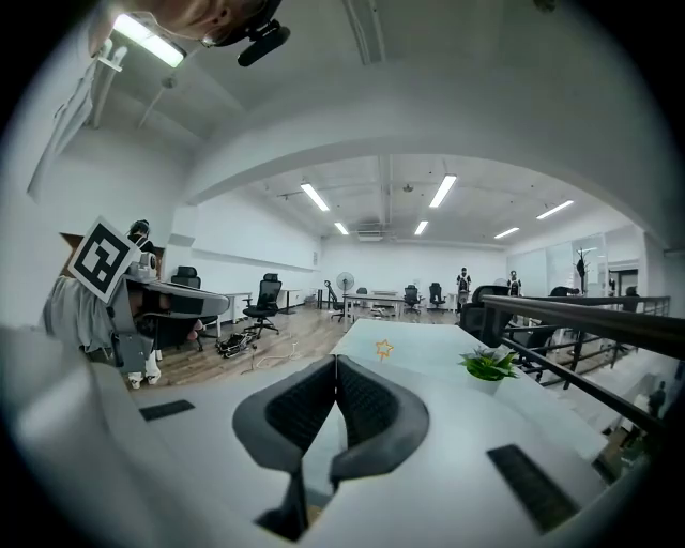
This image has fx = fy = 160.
Order the point at 215,191 and the point at 215,347 by distance to the camera: which is closest?
point at 215,191
what is distance of the point at 221,187 to the camera
Give it in metres. A rough figure will do.
1.6
If I drew a straight line from the point at 215,347 to the point at 215,191, how long would it be? Give it in metres. A rough figure will do.
2.2
How far off is the point at 448,366 from whoever took this picture? Give it in metres. A rough figure will do.
0.5
Distance from camera: which is greater, the point at 222,332 or the point at 216,355?
point at 222,332
